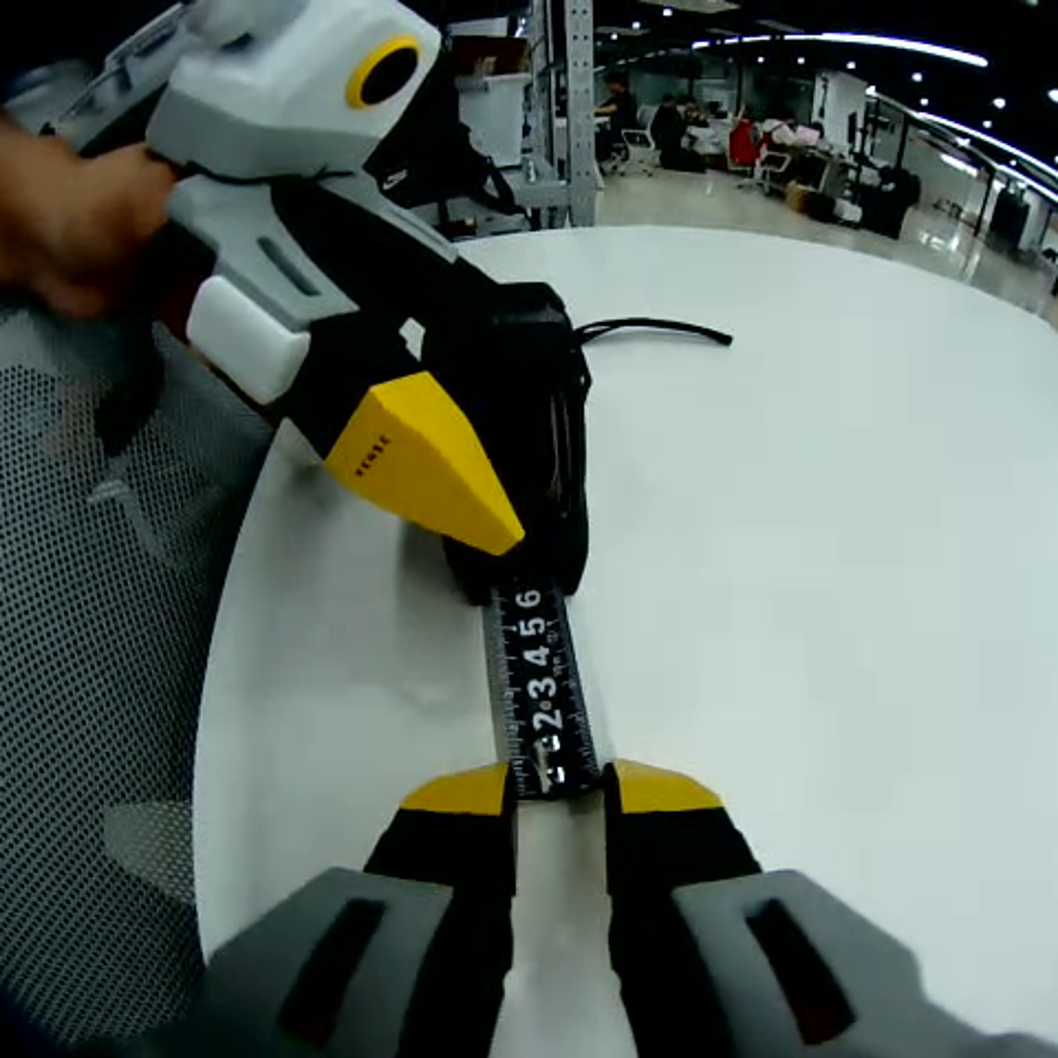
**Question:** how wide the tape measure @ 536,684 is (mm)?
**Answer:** 25 mm

